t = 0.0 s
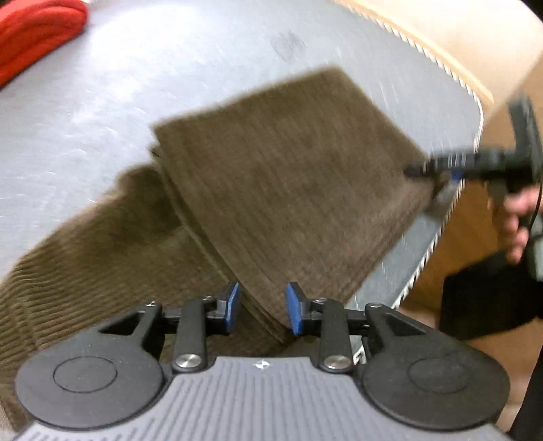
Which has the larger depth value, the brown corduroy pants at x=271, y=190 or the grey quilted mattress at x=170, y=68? the grey quilted mattress
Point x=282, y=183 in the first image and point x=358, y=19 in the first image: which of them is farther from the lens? point x=358, y=19 in the first image
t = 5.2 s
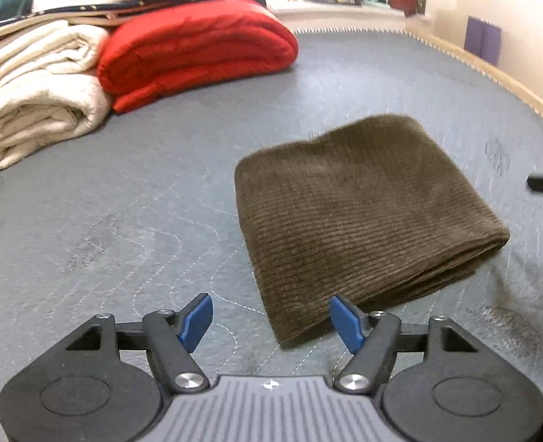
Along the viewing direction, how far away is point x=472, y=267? 28.4 centimetres
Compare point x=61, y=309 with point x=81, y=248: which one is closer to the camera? point x=61, y=309
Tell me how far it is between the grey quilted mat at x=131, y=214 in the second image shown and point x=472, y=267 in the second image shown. 50.4 centimetres
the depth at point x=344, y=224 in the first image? 24.0 centimetres
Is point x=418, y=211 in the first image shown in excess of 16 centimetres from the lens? yes
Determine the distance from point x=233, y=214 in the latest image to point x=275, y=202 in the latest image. 11.3 centimetres
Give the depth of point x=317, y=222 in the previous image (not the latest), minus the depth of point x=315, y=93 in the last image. -39.7 centimetres
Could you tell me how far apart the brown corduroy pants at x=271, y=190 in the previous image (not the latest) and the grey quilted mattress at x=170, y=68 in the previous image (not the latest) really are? 29.8 centimetres
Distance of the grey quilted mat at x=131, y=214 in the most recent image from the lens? 41.4 centimetres
